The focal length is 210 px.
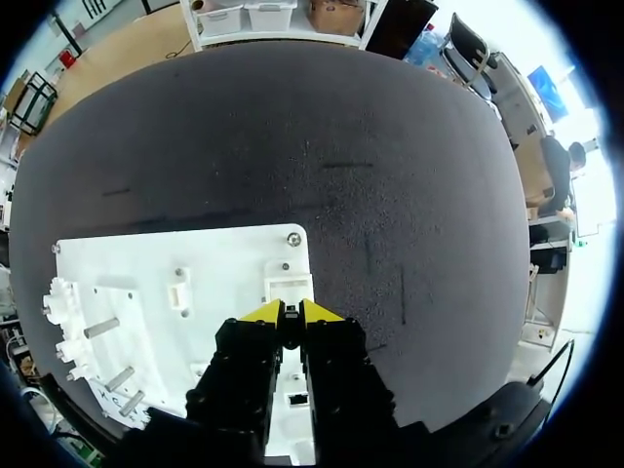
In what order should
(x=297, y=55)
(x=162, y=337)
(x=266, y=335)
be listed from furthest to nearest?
(x=297, y=55)
(x=162, y=337)
(x=266, y=335)

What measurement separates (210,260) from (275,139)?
106 millimetres

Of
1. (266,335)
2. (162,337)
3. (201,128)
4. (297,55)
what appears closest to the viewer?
(266,335)

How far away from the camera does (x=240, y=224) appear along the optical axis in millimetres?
147

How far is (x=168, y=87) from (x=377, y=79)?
0.233 m

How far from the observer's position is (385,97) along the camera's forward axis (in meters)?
0.177

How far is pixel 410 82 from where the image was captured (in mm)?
187

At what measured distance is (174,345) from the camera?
0.121 meters

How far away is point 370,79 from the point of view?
0.177 m

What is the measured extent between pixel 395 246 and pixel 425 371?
0.155 m

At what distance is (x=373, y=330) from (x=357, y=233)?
0.084m

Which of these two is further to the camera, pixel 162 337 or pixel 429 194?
pixel 429 194

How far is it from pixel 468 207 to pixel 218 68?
0.314 m

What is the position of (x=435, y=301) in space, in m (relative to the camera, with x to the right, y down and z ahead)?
(0.132, 0.073, 0.161)

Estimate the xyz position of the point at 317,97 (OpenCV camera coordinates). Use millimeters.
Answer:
(16, -123, 166)

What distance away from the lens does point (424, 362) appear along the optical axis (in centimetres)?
15.5

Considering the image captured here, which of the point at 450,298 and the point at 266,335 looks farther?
the point at 450,298

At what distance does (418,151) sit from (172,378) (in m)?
0.317

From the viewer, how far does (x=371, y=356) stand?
14.9 centimetres

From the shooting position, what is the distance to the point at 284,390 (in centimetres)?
11.8

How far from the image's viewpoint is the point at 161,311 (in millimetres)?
123

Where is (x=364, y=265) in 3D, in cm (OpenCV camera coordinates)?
(5.0, 3.0, 15.5)
